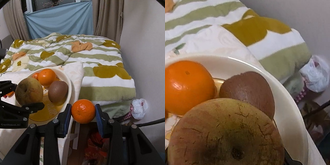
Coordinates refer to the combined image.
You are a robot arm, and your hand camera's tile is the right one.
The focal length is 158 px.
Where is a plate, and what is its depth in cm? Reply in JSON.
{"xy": [293, 124], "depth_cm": 14.9}
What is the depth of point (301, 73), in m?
0.59
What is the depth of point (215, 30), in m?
0.23
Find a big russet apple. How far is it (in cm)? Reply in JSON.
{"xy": [226, 162], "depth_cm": 6.7}
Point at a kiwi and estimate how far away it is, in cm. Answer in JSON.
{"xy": [248, 93], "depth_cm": 14.2}
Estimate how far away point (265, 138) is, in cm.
7.8
